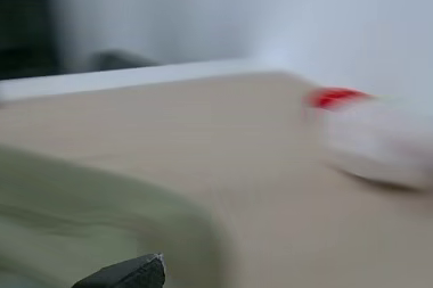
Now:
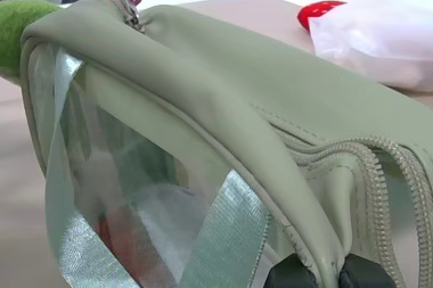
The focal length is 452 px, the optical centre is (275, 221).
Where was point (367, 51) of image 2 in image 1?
[368, 149]
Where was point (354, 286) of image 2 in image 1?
on the gripper
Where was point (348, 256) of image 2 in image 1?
out of view
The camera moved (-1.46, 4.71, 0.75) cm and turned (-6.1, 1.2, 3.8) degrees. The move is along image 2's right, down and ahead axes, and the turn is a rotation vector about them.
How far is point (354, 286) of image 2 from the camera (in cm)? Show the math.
In image 1: it moves with the camera, so can't triangulate
Depth by eye ~ 7.7 cm
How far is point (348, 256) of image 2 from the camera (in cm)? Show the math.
In image 1: out of view, so can't triangulate
Depth by eye ~ 9.1 cm
